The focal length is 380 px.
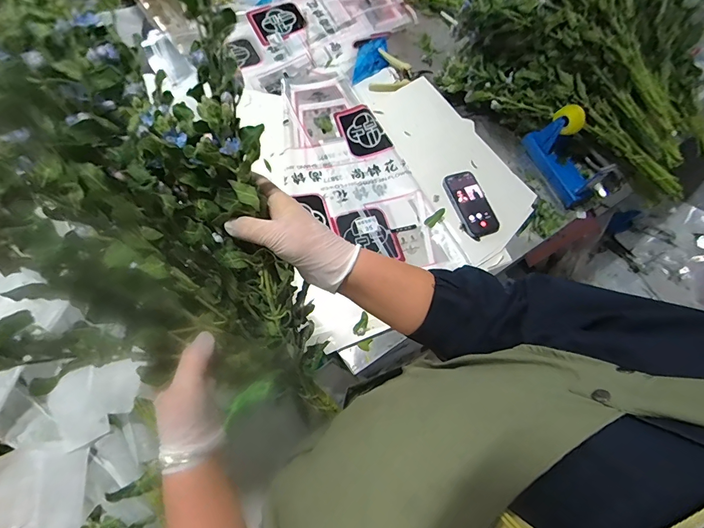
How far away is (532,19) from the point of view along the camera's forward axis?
28.81 inches

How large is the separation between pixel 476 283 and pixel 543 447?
199 mm

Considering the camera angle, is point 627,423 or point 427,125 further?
point 427,125

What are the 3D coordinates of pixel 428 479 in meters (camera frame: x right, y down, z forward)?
(0.046, 0.128, 0.229)

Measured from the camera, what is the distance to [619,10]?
674 millimetres

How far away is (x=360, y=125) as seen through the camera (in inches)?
34.05

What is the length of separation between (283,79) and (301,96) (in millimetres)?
70

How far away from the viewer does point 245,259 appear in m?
0.378

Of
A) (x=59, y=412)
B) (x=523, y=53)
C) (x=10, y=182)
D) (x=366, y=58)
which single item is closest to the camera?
(x=10, y=182)

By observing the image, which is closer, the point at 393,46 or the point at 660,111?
the point at 660,111

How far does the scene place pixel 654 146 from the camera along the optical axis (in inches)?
27.91

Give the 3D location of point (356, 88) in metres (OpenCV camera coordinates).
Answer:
(0.010, -0.414, 0.907)

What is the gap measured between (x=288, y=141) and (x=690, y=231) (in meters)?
1.342

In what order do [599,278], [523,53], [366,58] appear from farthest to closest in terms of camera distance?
[599,278]
[366,58]
[523,53]

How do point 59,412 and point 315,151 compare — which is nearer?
point 59,412

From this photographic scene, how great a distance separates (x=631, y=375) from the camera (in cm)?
22.9

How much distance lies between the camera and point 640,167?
0.735 m

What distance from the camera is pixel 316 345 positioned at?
27.19 inches

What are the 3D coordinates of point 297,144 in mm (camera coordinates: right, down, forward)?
(-119, -259, 836)

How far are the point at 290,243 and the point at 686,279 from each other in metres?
1.505

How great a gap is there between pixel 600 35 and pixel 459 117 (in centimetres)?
28.4

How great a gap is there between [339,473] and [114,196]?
279 mm

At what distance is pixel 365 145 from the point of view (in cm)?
85.3
